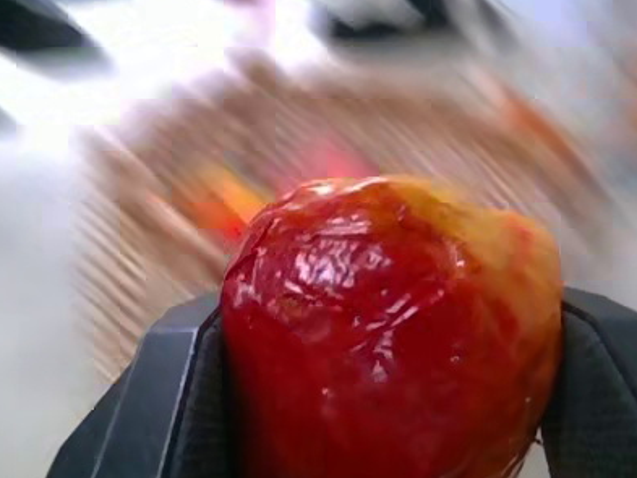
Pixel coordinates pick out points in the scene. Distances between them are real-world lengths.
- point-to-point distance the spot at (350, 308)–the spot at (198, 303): 3 cm
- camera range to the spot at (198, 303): 9 cm
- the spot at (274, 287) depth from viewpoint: 8 cm
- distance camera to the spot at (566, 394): 8 cm
